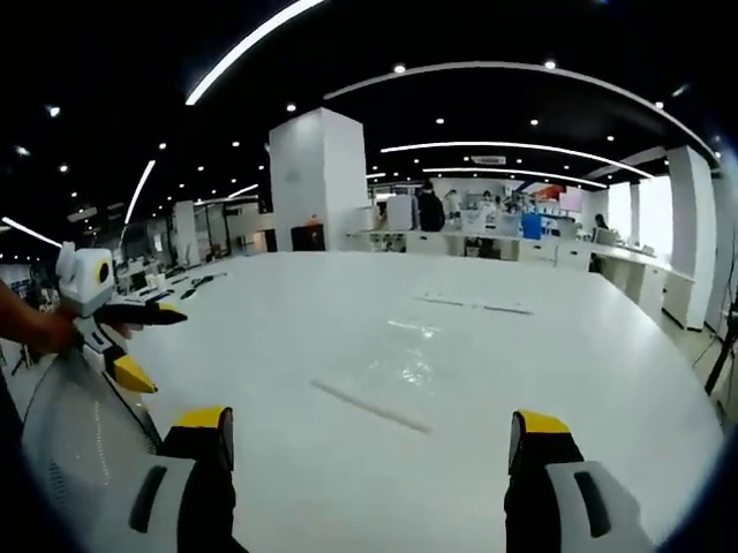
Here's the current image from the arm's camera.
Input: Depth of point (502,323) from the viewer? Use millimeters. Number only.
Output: 446
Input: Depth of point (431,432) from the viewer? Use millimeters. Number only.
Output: 222
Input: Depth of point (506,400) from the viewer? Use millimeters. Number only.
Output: 248
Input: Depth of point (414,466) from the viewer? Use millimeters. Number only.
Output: 184
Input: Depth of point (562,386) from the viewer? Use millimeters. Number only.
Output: 244
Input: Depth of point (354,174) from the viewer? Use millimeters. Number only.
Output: 2930
